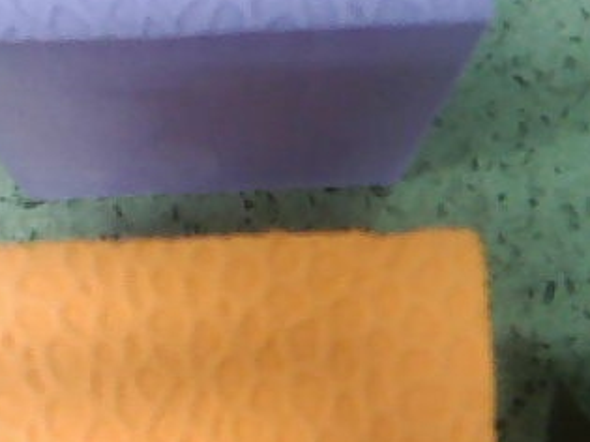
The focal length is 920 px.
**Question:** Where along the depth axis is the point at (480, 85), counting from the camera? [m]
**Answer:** Approx. 0.154 m.

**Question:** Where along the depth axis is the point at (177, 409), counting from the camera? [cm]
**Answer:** Approx. 8.0 cm.

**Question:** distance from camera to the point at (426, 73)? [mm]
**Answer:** Approx. 105 mm.

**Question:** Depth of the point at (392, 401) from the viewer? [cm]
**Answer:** Approx. 8.2 cm.

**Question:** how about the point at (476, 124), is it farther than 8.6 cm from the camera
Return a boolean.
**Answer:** True

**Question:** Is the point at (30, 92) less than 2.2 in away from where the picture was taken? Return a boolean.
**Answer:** False

